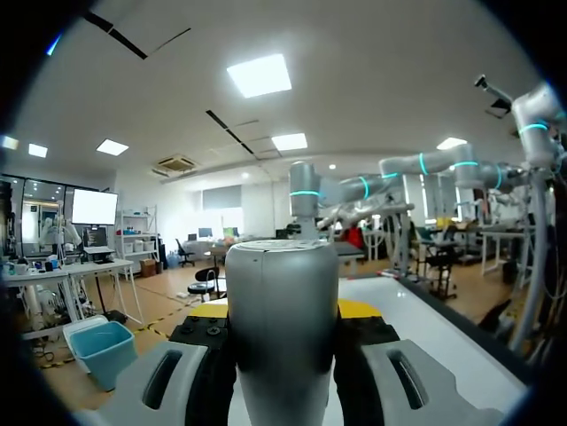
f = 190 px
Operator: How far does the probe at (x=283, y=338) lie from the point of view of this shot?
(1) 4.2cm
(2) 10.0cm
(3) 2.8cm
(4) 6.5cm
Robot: 4
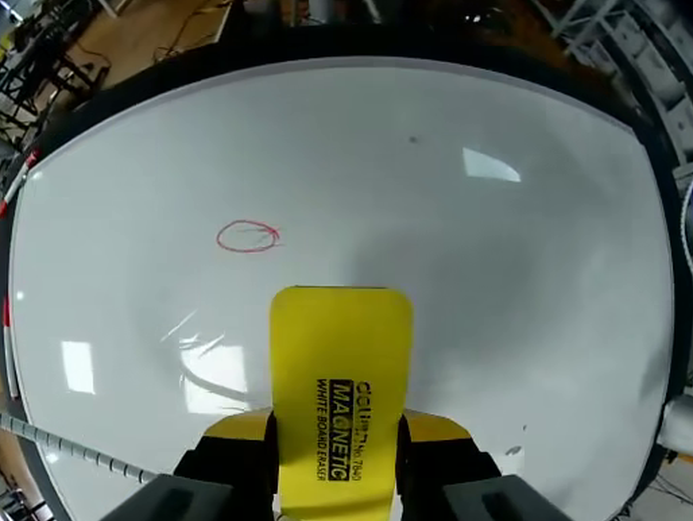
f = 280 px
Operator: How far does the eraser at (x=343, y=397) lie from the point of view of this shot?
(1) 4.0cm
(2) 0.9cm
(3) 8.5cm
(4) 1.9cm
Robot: 3
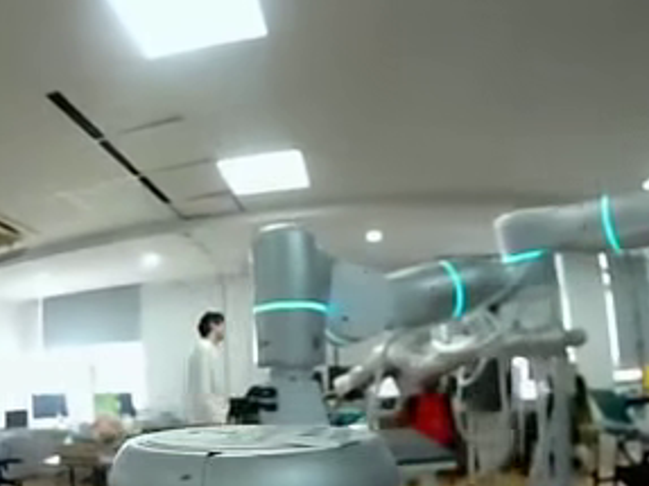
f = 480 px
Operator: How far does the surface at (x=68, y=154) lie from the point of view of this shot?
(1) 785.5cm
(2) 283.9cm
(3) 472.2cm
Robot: 2
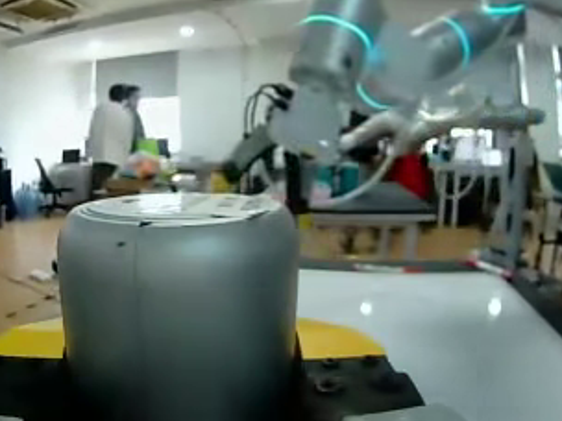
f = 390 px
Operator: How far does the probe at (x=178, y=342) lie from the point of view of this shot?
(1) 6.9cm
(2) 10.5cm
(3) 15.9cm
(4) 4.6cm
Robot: 1
